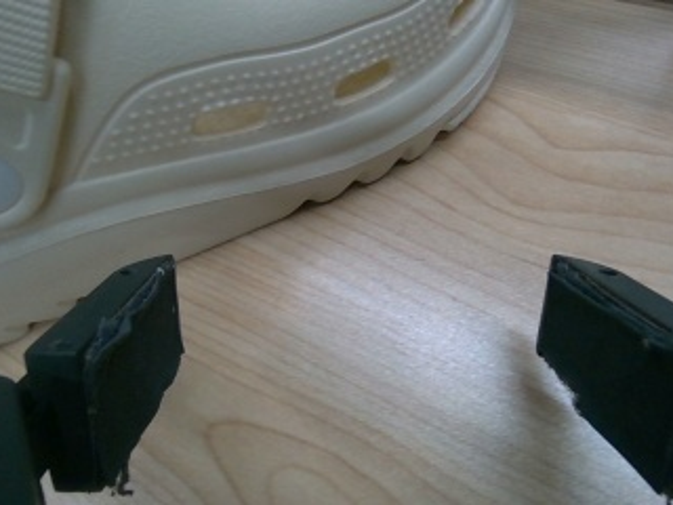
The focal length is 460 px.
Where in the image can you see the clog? [188, 127]
